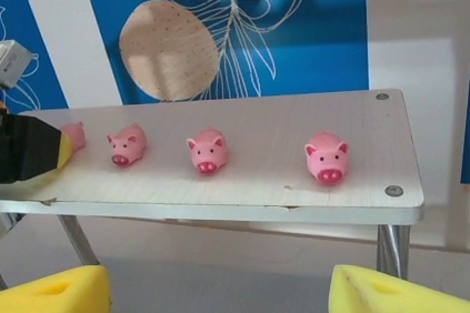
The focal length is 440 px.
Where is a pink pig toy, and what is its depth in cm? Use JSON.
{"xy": [128, 142], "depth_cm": 41.8}
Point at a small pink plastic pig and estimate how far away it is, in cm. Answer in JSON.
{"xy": [328, 152], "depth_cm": 33.2}
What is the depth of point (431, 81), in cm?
58.2
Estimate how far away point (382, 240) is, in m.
0.34
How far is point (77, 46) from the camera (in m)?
0.75
